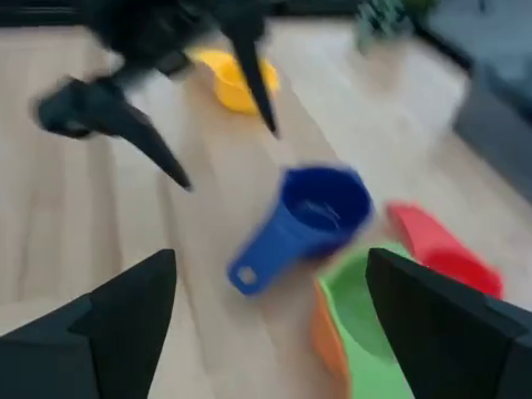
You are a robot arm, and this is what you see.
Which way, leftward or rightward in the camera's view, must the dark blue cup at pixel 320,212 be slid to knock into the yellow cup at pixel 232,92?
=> leftward
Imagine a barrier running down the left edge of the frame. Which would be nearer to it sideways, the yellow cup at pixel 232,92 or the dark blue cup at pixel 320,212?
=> the yellow cup
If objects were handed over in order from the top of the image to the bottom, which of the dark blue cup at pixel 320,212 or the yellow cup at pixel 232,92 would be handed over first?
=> the yellow cup
